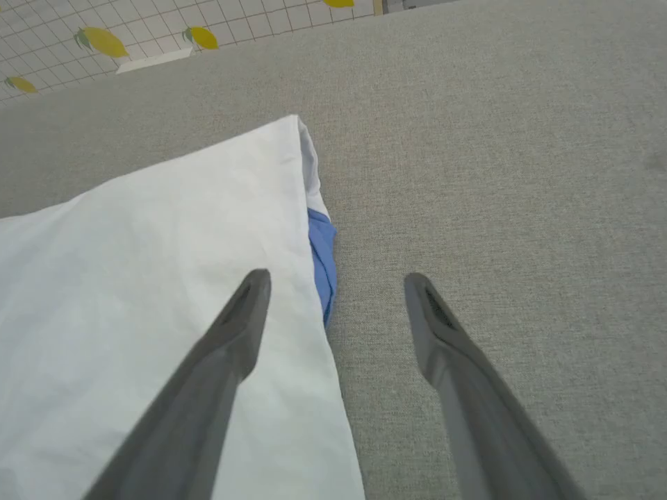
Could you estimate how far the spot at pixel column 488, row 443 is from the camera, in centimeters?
approximately 6.1 cm

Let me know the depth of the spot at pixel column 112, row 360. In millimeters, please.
approximately 197 mm

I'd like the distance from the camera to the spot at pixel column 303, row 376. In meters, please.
approximately 0.173 m

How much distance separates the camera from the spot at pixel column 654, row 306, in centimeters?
approximately 17.7 cm

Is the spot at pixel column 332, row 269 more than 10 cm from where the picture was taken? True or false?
true

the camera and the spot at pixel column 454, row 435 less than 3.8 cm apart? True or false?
false

